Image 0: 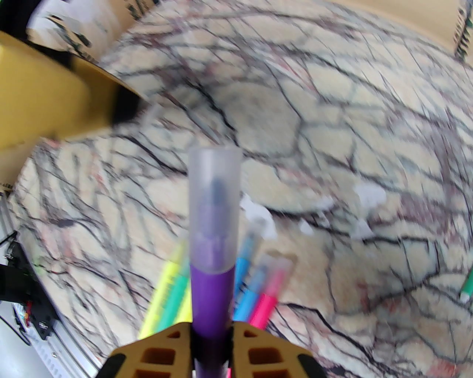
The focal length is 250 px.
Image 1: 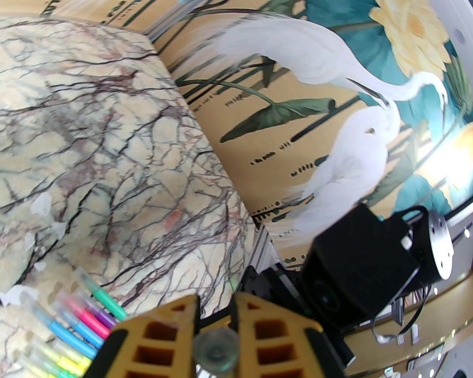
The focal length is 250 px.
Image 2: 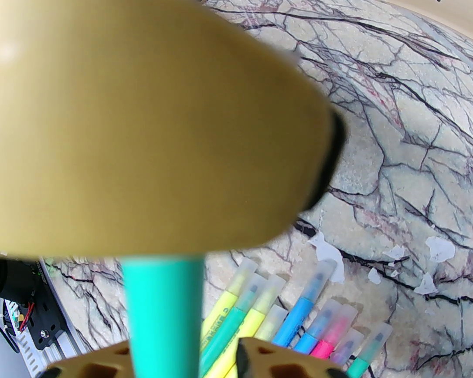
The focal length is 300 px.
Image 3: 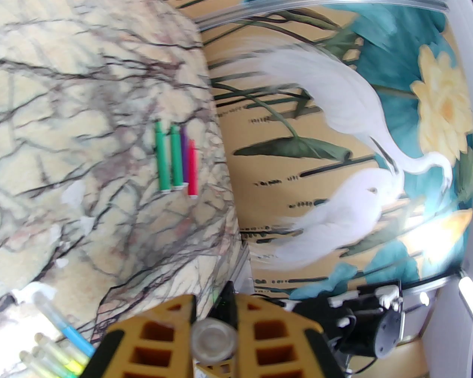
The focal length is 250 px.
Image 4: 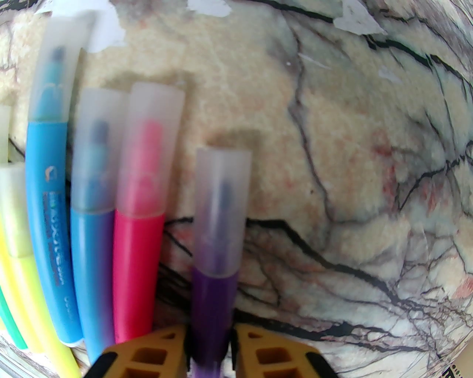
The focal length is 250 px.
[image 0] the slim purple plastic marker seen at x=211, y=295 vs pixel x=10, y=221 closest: the slim purple plastic marker seen at x=211, y=295
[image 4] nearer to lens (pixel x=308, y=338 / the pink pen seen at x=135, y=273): the pink pen seen at x=135, y=273
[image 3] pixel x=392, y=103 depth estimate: 603mm
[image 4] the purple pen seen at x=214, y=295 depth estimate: 71mm
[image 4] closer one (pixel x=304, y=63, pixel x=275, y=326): pixel x=304, y=63
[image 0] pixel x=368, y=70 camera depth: 249mm
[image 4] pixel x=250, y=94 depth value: 70mm
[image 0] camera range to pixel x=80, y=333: 250mm
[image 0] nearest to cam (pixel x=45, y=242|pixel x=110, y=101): pixel x=110, y=101
